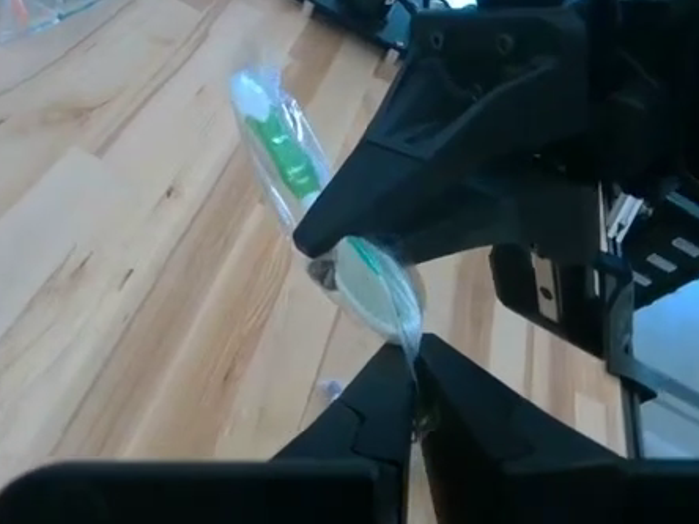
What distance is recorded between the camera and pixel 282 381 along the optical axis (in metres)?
0.334

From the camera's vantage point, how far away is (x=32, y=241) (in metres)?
0.320

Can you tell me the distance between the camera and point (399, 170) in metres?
0.128

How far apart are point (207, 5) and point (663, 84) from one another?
1.582ft

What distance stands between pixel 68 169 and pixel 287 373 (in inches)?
8.08

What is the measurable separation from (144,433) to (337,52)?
430mm

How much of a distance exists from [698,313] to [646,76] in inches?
93.85

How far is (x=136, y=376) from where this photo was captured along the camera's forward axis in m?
0.302

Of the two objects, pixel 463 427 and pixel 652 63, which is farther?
pixel 652 63

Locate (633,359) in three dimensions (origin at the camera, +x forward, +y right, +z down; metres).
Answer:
(0.466, 0.268, 0.092)

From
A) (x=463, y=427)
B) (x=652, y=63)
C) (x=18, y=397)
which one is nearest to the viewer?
(x=463, y=427)

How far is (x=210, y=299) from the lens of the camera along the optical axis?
34.5 centimetres

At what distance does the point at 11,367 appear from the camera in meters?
0.280

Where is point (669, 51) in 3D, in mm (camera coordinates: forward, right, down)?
(132, 85, -56)

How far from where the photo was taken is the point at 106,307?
317mm

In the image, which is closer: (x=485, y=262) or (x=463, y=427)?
(x=463, y=427)

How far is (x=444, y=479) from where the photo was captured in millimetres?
80
